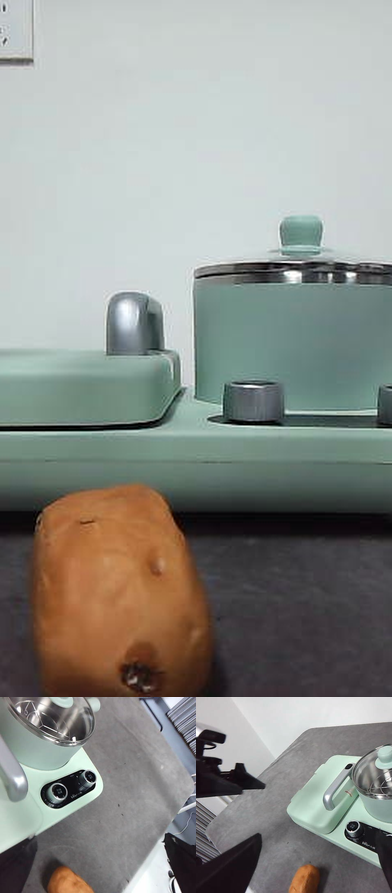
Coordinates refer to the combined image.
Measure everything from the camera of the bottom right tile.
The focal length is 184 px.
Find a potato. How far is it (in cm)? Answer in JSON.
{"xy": [304, 879], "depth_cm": 40.0}
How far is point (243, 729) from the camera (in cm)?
147.9
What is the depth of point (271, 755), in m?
1.709
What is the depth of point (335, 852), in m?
0.464
